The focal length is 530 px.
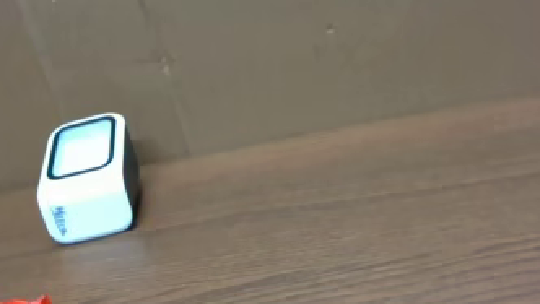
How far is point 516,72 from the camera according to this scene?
602 millimetres

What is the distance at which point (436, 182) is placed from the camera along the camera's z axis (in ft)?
1.589

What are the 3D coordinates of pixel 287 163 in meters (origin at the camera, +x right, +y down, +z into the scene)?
(0.018, 0.013, 0.582)

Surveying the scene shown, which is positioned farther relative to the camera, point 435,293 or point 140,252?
point 140,252

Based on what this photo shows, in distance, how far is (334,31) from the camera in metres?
0.590

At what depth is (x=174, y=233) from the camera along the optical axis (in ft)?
1.635

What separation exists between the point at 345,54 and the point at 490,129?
0.170 meters

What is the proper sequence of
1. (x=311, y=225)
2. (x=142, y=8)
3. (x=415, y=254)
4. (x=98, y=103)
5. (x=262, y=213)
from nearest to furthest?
(x=415, y=254) → (x=311, y=225) → (x=262, y=213) → (x=142, y=8) → (x=98, y=103)

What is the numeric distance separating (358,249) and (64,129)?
0.348 m

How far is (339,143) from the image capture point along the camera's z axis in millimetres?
596

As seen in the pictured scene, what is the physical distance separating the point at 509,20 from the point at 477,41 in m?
0.037

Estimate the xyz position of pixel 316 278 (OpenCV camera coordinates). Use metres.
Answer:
(0.034, 0.095, 0.398)

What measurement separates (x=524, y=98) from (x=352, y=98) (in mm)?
187

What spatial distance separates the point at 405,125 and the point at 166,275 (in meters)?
0.319

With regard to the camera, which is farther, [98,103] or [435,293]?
[98,103]

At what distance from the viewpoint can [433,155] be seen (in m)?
0.529

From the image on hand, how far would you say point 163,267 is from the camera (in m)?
0.451

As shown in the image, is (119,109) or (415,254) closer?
(415,254)

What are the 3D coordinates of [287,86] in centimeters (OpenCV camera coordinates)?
(1.9, -7.6, 62.0)

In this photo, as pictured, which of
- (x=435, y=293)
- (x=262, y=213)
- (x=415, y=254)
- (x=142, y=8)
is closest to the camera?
(x=435, y=293)

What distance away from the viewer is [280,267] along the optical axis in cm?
41.9

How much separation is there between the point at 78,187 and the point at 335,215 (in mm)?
246

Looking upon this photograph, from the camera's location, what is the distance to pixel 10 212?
24.58 inches
